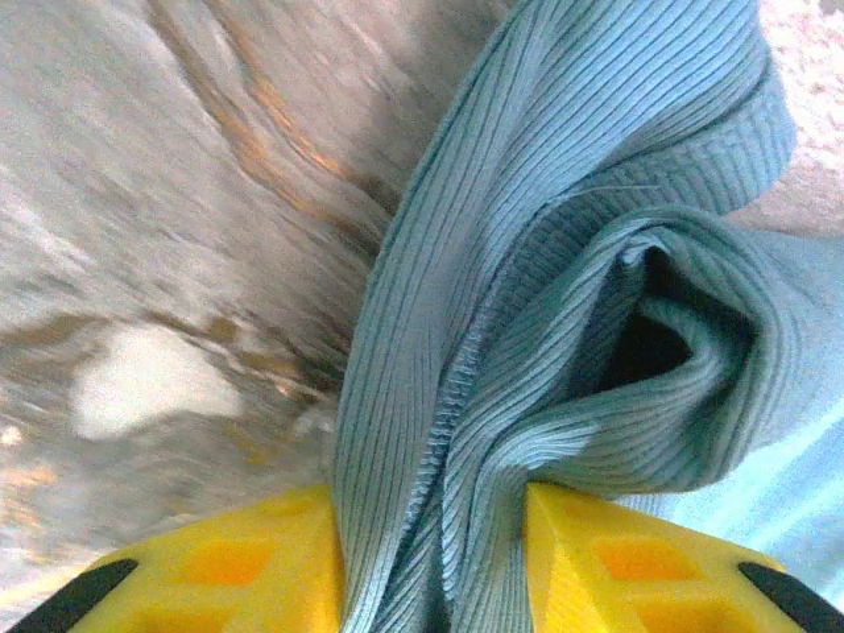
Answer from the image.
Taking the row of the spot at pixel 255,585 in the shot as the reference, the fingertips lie above it.
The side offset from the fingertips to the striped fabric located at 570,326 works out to 21 mm right.
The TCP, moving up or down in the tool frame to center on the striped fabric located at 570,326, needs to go 36 mm up.
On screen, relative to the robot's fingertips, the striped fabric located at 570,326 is higher.
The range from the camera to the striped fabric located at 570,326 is 81 mm.
